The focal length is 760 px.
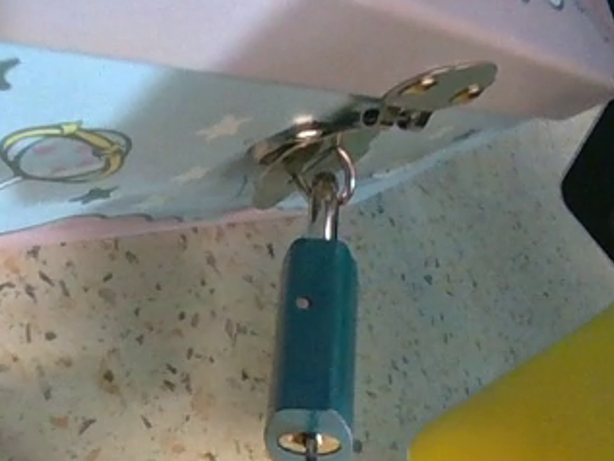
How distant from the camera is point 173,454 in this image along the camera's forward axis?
0.126 m

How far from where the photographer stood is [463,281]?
0.796ft

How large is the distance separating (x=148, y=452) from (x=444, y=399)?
107mm

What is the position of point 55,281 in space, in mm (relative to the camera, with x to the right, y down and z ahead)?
(-40, 8, 120)

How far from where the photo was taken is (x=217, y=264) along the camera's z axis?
0.502 ft

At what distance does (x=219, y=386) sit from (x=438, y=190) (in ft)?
0.437

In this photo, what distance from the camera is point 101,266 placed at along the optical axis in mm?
129

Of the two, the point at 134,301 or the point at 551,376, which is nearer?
the point at 551,376

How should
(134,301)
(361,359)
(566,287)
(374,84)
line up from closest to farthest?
(374,84), (134,301), (361,359), (566,287)

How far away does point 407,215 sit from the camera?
22.7 cm

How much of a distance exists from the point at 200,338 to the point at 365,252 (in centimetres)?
7.0

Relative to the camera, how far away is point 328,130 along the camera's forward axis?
10.4cm

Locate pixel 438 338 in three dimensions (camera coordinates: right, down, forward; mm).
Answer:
(38, 31, 216)

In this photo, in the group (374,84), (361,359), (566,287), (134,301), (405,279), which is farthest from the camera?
(566,287)

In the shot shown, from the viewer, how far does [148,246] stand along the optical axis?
139 millimetres

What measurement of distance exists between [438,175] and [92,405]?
16.7 cm

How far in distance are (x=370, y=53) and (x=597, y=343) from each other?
0.046 metres

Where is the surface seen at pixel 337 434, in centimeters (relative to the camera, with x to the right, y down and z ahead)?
(0.4, 2.5, 9.1)

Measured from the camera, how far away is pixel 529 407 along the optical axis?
0.098 metres

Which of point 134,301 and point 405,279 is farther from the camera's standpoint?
point 405,279

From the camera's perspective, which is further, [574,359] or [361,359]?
[361,359]

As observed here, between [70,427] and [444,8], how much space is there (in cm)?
7.9

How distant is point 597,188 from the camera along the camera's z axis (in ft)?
0.577
